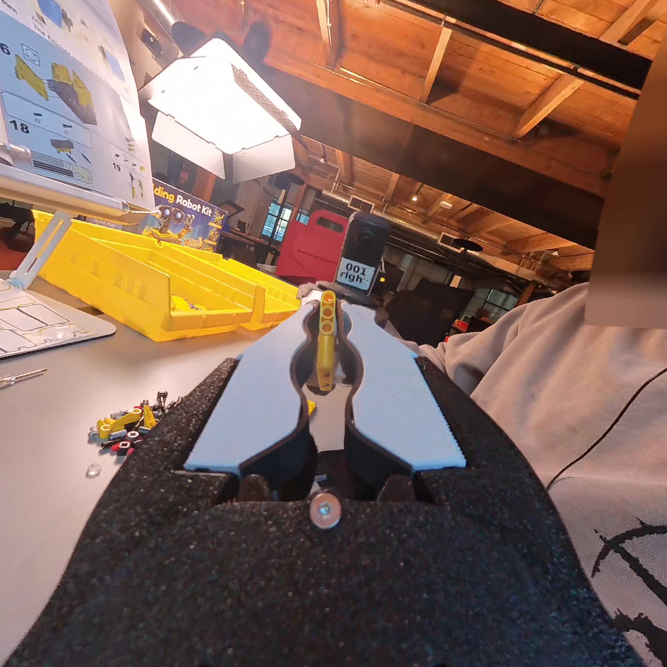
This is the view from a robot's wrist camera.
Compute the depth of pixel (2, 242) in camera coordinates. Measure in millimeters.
1762 millimeters

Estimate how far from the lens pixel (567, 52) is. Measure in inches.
82.2 inches

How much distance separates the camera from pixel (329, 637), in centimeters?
3.8 centimeters

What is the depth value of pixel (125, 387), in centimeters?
29.1 centimeters

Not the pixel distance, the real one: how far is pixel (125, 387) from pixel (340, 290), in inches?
9.7 inches

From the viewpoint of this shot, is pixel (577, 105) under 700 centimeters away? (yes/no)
Yes

